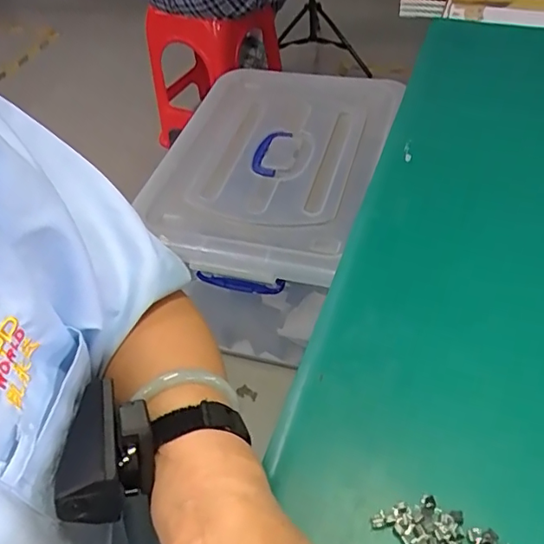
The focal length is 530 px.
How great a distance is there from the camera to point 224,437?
0.262 meters

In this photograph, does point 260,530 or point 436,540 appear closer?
point 260,530

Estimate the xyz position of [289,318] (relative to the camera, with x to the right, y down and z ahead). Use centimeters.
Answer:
(3.7, 9.6, 109.8)

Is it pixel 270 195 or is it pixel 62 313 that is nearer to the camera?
pixel 62 313

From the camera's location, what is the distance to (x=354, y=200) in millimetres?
1268

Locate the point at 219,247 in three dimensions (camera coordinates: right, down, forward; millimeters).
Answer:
(-95, -45, 959)

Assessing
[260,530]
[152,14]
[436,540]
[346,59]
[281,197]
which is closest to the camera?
[260,530]

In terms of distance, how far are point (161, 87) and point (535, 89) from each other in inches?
47.88

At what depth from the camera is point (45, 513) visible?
0.237 metres

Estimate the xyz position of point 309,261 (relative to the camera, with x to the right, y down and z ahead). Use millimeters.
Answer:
(64, -18, 897)

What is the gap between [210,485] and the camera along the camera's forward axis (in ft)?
0.774

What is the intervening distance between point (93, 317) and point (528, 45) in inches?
26.79

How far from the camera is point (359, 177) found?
1.218m

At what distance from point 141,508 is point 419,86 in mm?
848

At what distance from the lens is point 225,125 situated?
4.351ft

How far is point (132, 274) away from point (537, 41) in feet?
2.072

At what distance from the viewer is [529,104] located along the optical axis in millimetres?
850

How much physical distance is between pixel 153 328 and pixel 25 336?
8.4 centimetres

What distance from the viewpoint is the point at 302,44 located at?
2.191 metres

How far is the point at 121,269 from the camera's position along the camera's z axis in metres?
0.331

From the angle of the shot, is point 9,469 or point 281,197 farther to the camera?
point 281,197

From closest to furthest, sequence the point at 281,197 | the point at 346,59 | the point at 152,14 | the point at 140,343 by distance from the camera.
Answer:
1. the point at 140,343
2. the point at 281,197
3. the point at 152,14
4. the point at 346,59

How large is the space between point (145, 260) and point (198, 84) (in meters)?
1.831
